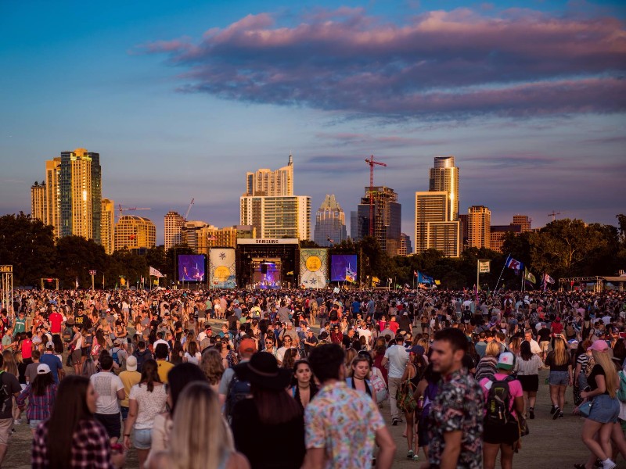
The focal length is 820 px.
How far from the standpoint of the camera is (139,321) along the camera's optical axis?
25578 mm

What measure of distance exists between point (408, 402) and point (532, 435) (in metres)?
2.76

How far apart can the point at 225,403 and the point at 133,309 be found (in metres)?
29.1

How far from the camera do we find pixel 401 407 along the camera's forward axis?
1146 cm

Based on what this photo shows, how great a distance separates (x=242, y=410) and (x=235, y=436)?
0.55ft

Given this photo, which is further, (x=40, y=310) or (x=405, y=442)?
(x=40, y=310)

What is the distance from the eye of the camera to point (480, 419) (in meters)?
5.31

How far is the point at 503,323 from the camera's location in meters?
27.5

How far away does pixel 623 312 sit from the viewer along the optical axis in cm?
3309

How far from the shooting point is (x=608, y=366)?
916 centimetres

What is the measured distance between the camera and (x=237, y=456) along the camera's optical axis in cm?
412

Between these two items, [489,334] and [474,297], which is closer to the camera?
[489,334]

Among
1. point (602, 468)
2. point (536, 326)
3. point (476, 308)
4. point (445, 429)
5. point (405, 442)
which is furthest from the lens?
point (476, 308)

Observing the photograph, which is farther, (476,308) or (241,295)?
(241,295)

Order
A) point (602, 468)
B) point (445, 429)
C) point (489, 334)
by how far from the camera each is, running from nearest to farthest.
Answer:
point (445, 429) → point (602, 468) → point (489, 334)

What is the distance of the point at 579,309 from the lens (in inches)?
1217

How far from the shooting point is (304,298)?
51.4 m

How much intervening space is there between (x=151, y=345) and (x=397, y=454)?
19.5ft

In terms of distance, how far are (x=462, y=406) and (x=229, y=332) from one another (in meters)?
16.9

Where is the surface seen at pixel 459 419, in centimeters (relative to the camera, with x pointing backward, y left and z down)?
(-519, -93, 118)

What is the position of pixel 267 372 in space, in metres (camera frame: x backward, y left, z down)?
(-5.37, 0.30, 0.91)

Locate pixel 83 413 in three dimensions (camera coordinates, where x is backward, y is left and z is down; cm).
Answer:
(-457, 129, 100)

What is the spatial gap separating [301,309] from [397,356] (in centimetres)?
2146
